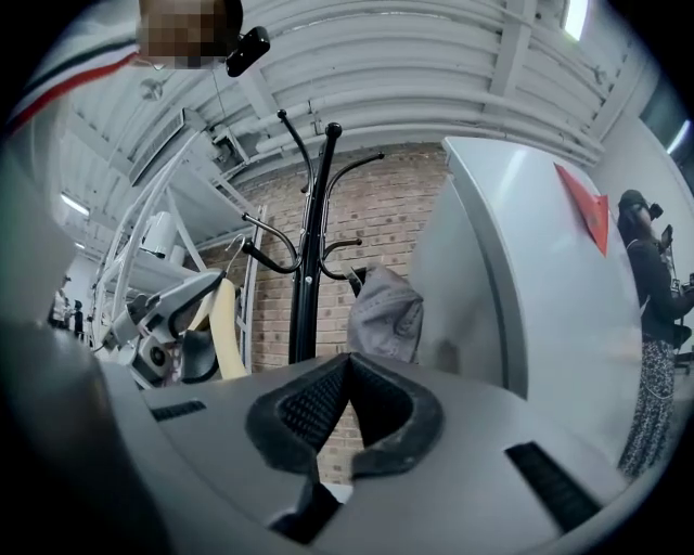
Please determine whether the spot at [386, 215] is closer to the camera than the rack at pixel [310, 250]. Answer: no
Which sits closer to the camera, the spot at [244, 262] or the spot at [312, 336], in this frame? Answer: the spot at [312, 336]
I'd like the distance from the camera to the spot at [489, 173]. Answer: 173mm
